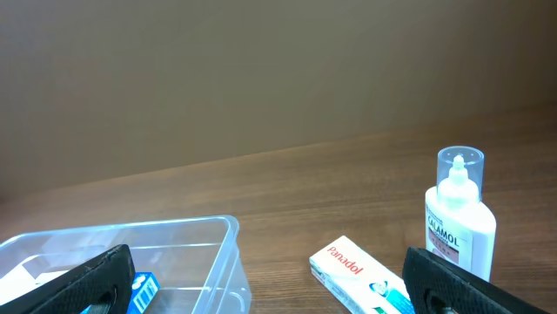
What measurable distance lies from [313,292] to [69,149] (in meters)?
0.699

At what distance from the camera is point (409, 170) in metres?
0.450

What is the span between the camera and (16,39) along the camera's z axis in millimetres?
579

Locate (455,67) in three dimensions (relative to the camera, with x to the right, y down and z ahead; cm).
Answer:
(34.0, -16.7, 52.9)

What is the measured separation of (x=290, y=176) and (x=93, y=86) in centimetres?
47.3

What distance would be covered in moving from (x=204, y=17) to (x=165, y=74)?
14.4 cm

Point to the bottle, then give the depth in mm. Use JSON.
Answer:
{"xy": [459, 219], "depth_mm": 211}

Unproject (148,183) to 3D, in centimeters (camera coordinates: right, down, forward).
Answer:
(-28.9, 6.2, 63.9)

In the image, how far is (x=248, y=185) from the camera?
529mm

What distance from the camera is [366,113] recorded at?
58.5 cm

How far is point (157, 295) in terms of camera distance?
0.337 metres

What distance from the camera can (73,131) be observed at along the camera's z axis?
2.191ft

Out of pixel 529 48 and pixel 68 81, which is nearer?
pixel 529 48

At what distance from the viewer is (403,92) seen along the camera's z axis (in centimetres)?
55.8

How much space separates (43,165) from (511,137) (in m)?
1.030

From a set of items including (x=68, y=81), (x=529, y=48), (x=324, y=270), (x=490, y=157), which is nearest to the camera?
(x=324, y=270)

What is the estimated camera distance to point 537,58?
0.510 metres

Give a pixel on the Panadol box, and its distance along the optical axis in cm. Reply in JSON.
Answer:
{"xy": [357, 275], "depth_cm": 26.5}

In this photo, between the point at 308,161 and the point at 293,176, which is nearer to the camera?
the point at 293,176
